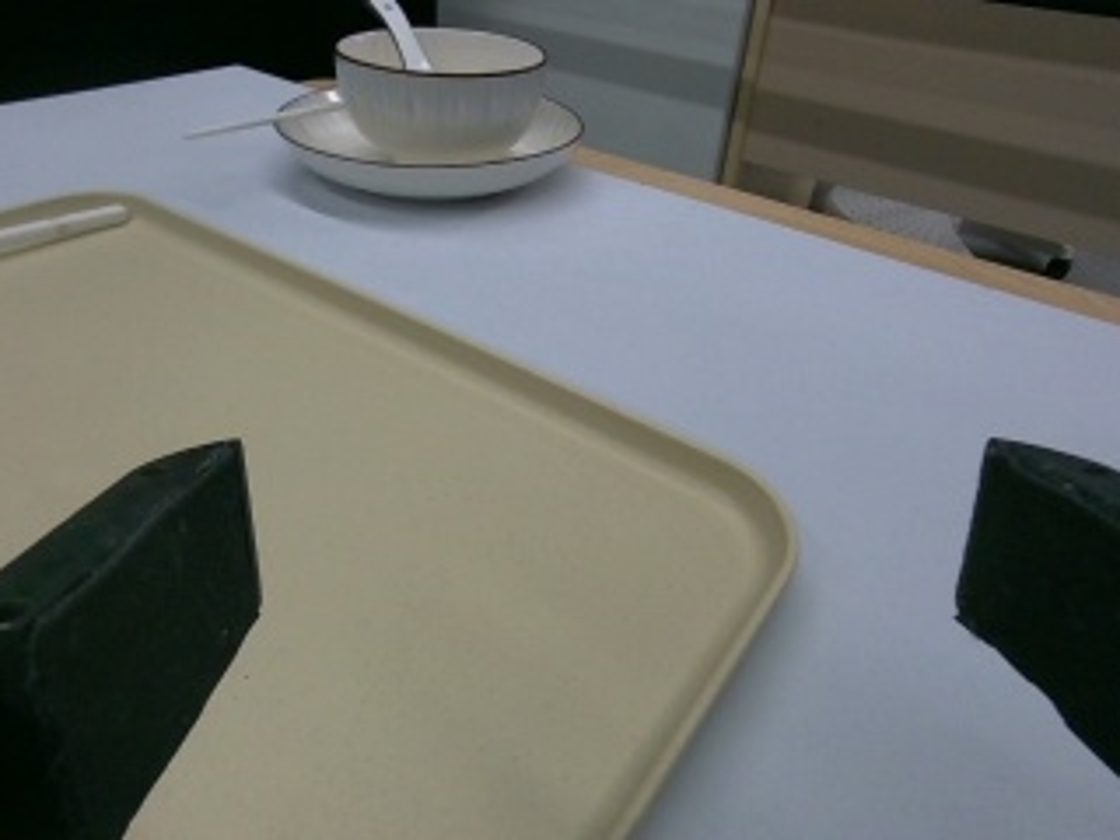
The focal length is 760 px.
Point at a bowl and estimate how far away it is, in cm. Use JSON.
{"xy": [453, 113], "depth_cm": 38.0}
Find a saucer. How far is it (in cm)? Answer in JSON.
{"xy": [386, 183], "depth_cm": 39.0}
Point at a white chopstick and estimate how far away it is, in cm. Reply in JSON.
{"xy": [40, 232], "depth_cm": 34.4}
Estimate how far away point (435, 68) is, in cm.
45.5
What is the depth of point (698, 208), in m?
0.435
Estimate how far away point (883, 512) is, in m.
0.237
